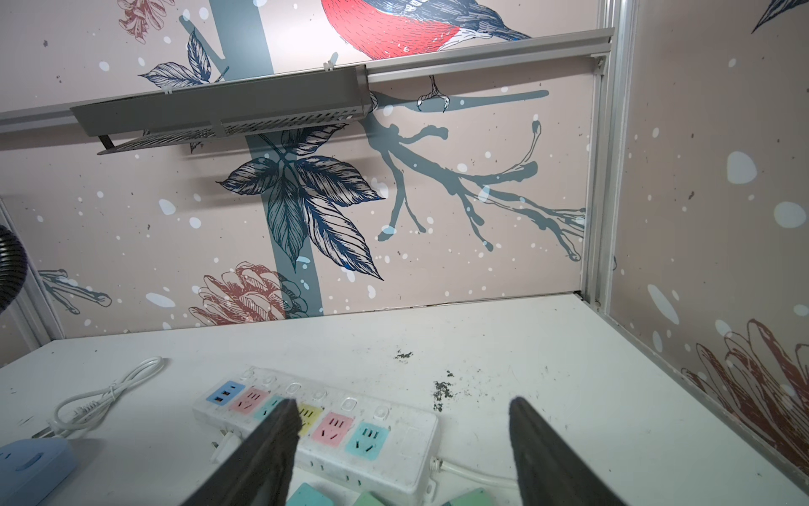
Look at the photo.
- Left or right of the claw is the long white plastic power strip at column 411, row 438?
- Right.
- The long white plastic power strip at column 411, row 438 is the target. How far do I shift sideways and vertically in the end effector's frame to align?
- 11 mm right, then 192 mm down.
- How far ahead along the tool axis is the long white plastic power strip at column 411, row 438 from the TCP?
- 108 mm.
